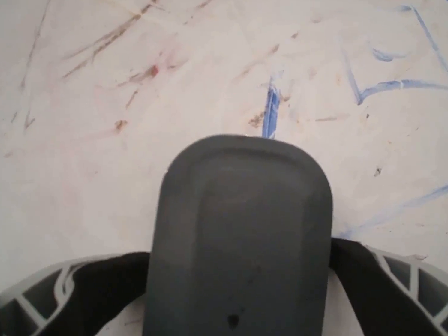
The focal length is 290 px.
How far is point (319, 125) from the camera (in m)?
0.12
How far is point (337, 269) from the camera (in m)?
0.10
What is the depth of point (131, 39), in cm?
11.6
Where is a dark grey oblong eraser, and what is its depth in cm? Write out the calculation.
Pixel: (240, 253)
Opposite edges: (145, 296), (323, 313)
Apparent size = sqrt((323 - 145)**2 + (313 - 296)**2) = 179 px
Real size ~ 5.6 cm
Distance from the camera = focal length * real size / apparent size = 290 * 5.6 / 179 = 9.1 cm
